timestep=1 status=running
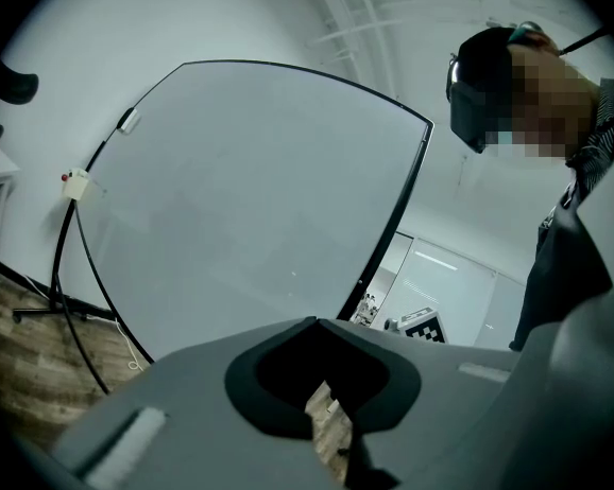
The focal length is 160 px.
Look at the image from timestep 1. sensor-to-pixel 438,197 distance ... 215 cm.
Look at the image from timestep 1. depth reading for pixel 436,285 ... 179 cm.
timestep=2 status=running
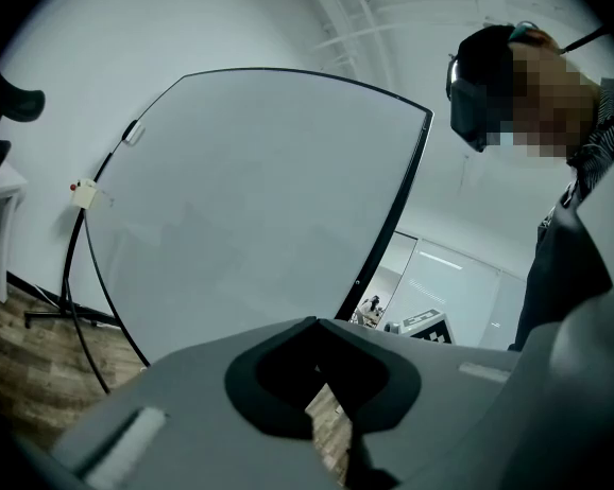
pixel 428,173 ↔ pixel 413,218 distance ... 92 cm.
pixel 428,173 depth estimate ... 225 cm.
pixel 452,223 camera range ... 191 cm.
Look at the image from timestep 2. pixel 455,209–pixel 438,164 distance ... 80 cm.
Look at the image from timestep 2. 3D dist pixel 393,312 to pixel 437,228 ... 146 cm.
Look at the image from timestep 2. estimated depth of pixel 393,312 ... 201 cm.
